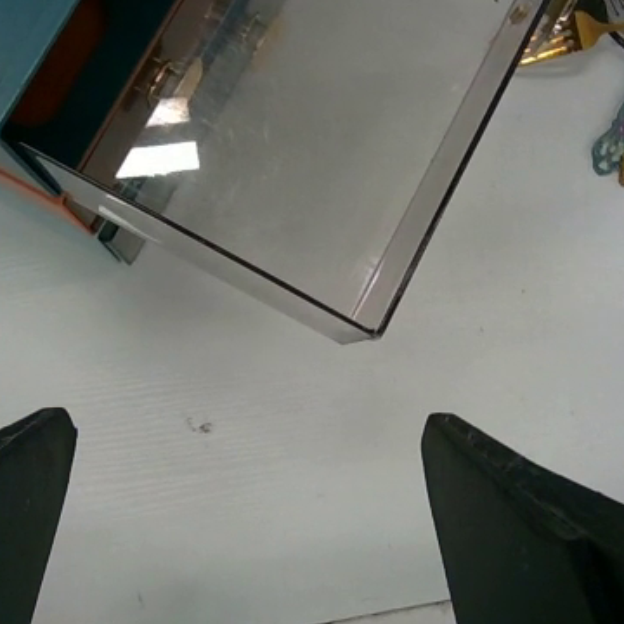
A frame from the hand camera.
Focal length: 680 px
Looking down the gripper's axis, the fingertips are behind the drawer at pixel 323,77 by 0.356 m.
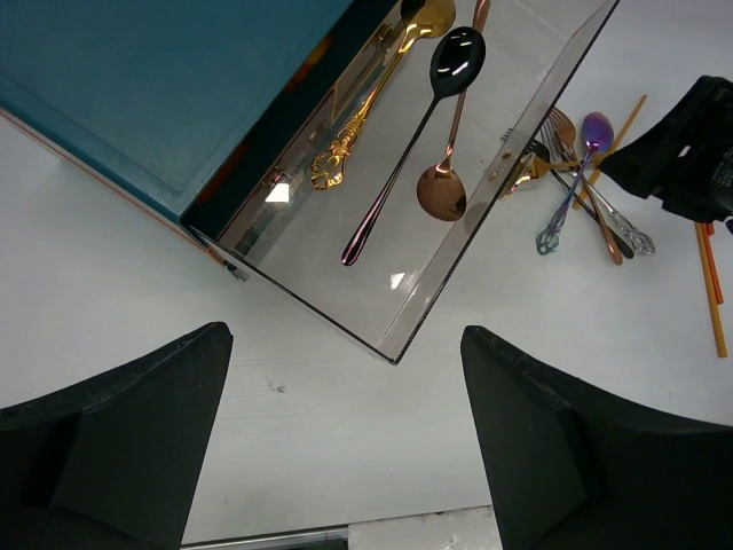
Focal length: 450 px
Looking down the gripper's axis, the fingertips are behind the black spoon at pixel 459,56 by 0.267 m.
